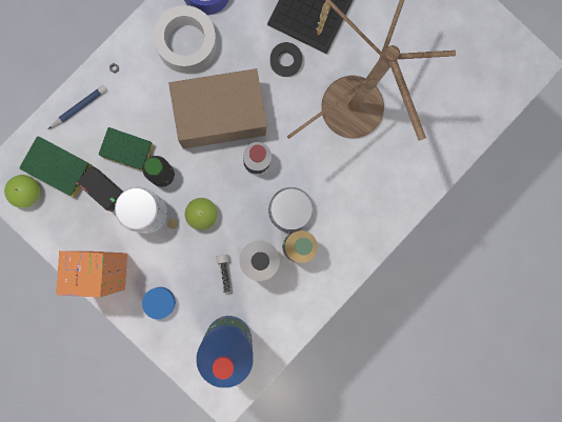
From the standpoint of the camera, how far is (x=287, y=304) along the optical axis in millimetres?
1209

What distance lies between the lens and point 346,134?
4.013 feet

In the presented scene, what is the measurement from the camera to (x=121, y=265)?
1.145m

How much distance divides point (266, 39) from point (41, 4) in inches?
39.37

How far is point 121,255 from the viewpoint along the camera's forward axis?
3.738 feet

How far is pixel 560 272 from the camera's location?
76.20 inches

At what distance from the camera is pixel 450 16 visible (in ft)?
4.151

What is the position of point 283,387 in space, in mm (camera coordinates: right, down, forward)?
(8, 526, 1865)

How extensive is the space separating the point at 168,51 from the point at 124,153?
208mm

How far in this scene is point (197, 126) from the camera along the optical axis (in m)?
1.131

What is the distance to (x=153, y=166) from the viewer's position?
1.097m

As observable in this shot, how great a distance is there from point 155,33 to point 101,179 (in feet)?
0.959

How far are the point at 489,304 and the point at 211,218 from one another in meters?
1.106

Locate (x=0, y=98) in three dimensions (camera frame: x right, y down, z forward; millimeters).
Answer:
(-839, -337, 1874)

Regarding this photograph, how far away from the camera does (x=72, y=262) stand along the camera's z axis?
988 mm

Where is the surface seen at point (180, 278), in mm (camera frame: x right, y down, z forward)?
(-193, 129, 1201)

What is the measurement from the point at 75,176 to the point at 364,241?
563 mm

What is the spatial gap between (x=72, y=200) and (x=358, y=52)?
0.627 m
